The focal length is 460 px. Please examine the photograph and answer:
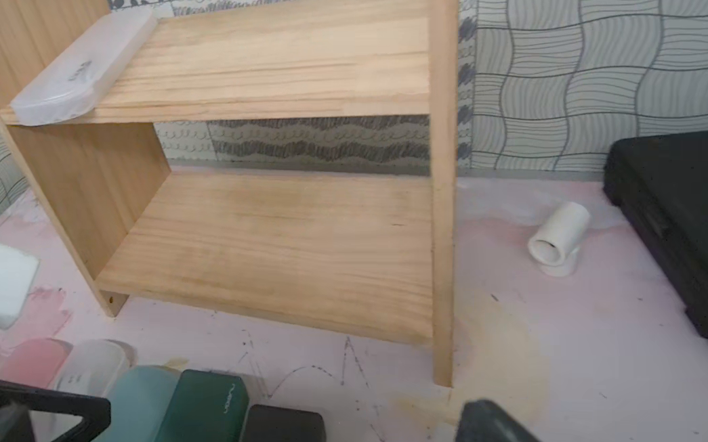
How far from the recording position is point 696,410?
1.476ft

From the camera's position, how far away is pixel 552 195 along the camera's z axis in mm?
638

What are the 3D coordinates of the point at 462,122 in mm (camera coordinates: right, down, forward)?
(140, -129, 669)

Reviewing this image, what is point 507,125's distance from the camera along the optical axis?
66.1 centimetres

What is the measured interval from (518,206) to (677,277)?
16.2cm

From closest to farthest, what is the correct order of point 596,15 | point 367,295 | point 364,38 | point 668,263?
point 364,38
point 367,295
point 668,263
point 596,15

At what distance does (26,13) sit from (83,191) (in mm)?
186

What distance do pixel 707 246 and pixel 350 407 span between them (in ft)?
1.09

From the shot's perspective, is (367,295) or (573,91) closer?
(367,295)

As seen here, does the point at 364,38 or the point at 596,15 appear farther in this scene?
the point at 596,15

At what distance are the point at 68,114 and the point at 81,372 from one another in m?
0.29

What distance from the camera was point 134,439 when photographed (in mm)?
415

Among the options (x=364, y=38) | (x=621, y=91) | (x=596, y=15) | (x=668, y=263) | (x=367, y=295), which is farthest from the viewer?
(x=621, y=91)

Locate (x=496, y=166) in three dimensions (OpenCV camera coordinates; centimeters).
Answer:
(18.9, -7.6, 70.5)

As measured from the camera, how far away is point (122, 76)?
36.6 centimetres

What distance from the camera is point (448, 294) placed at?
1.261ft

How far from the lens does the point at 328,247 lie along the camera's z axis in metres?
0.50

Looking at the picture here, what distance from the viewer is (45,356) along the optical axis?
48.0 cm

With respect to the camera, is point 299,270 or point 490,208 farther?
point 490,208

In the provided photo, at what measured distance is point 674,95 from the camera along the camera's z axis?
60.8 centimetres

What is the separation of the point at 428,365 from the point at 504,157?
1.075ft

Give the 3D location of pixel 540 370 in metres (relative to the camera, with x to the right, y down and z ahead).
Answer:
(0.156, 0.120, 0.476)

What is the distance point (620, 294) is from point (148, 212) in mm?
527
